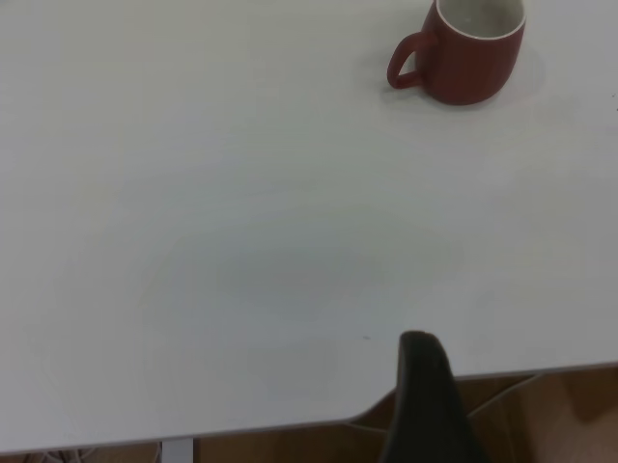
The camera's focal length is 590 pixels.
Which one is deeper in the image, pixel (569, 67) or the red cup at (465, 50)? Answer in JSON. Answer: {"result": "pixel (569, 67)"}
Which one is deeper in the image, pixel (137, 30) or pixel (6, 439)? Answer in JSON. Answer: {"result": "pixel (137, 30)"}
Give me the range from the camera to pixel (560, 300). I need it in centimetres. Answer in JSON. Answer: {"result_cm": 50.0}
Estimate the camera's range to pixel (197, 268). I need it in centimetres. Answer in JSON. Answer: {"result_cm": 51.0}
Checking: how far is pixel (154, 213) from my camera right now in centimetres? Answer in JSON. Answer: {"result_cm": 53.3}
In the actual world, the red cup at (465, 50) is how far from pixel (560, 300) in centimetres? Answer in JSON. Answer: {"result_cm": 22.6}
Could you estimate how far pixel (191, 185) is from the camera in centimetres? Answer in JSON. Answer: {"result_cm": 54.6}
